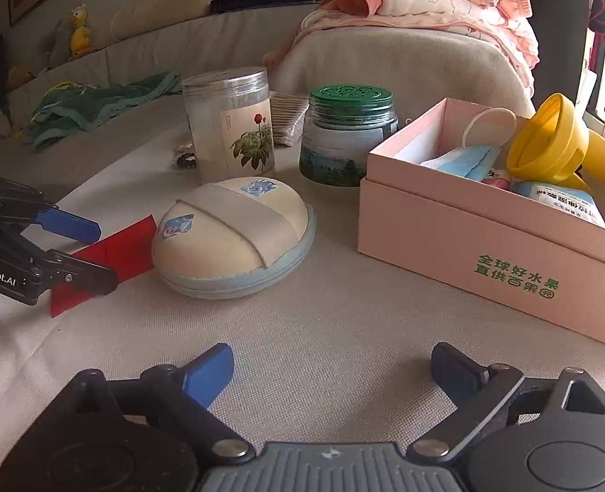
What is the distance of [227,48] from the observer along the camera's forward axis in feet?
3.157

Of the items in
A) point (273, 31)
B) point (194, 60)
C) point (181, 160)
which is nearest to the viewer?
point (181, 160)

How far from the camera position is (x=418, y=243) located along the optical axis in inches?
7.28

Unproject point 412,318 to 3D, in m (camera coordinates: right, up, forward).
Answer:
(0.058, -0.038, 0.171)

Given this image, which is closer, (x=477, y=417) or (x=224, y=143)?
(x=477, y=417)

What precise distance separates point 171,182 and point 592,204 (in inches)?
14.59

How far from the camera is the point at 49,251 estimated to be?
0.540 ft

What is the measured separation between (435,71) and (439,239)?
0.262 metres

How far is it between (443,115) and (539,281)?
209 millimetres

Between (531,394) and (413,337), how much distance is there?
9.6 centimetres

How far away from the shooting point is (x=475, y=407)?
6.3 centimetres

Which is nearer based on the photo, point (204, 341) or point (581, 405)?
point (581, 405)

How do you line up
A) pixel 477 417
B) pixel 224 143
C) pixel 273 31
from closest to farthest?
pixel 477 417 → pixel 224 143 → pixel 273 31

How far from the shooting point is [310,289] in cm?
19.4

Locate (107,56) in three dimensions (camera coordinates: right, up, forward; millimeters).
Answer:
(-830, 797, 1094)

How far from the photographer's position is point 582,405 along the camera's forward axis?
6.0 centimetres

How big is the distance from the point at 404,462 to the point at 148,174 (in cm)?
37.8

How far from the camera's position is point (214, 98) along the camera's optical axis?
0.797 ft

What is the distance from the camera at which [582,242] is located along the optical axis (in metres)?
0.125

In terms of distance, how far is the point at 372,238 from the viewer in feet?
0.664

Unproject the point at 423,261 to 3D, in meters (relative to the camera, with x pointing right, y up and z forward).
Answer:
(0.070, -0.008, 0.189)

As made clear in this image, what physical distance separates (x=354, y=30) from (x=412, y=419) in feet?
1.322

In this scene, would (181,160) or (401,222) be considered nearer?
(401,222)
